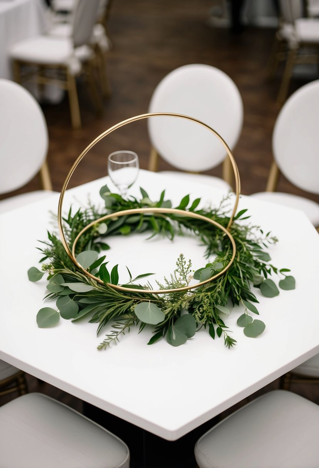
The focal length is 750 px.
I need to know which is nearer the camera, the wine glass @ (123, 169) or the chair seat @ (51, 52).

The wine glass.

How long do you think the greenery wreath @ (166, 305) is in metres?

Estimated 0.59 metres.

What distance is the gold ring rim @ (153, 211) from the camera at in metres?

Around 1.94 metres.

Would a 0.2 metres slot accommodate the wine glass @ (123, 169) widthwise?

Yes

